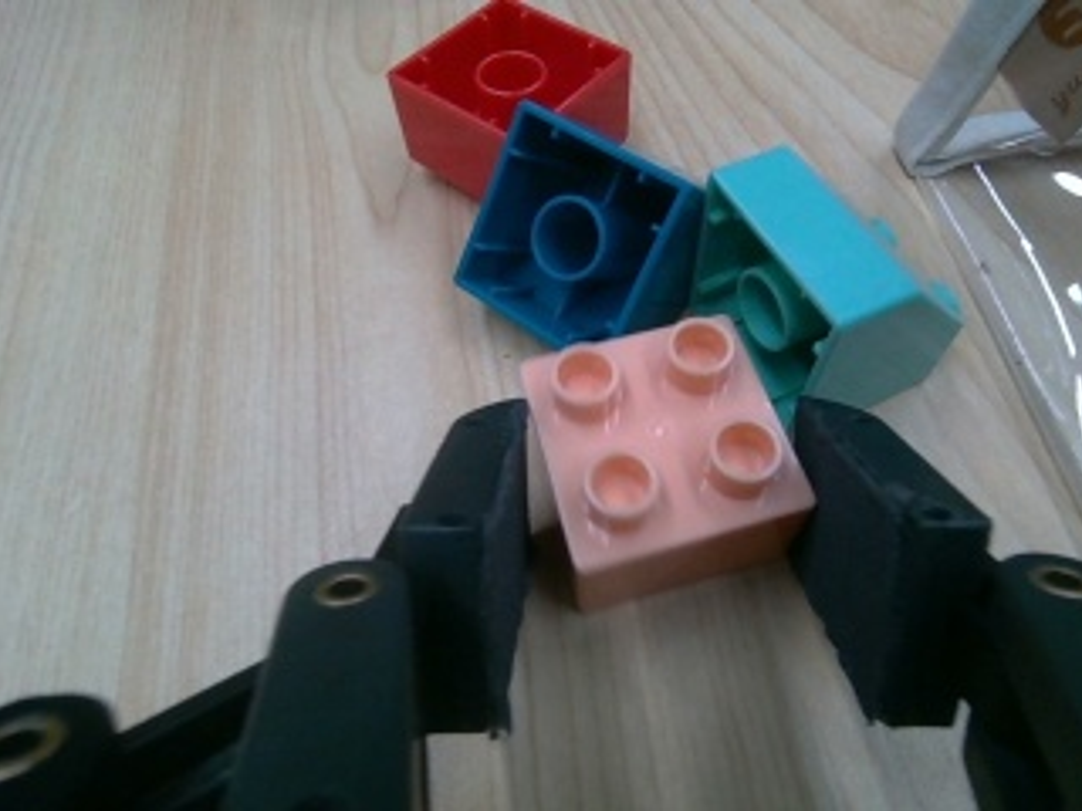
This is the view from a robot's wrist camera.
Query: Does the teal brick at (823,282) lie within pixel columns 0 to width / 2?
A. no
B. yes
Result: A
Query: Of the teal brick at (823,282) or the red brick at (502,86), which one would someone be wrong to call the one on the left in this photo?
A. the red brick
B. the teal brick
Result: B
